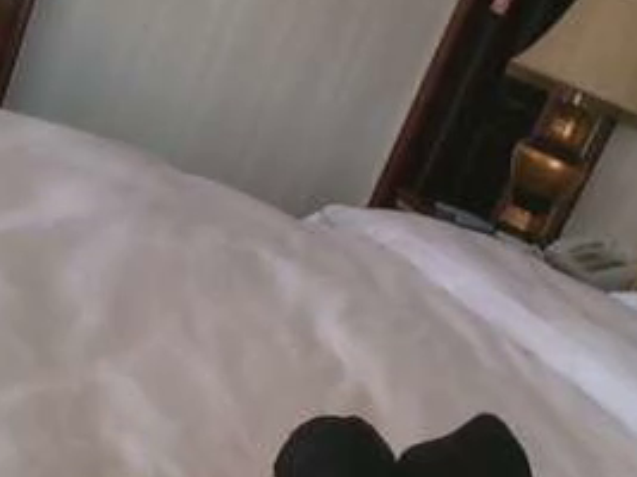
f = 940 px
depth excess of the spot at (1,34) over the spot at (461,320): 4.9 ft
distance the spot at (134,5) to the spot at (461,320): 8.0 ft
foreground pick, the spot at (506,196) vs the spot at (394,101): the spot at (506,196)
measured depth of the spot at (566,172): 8.6 ft
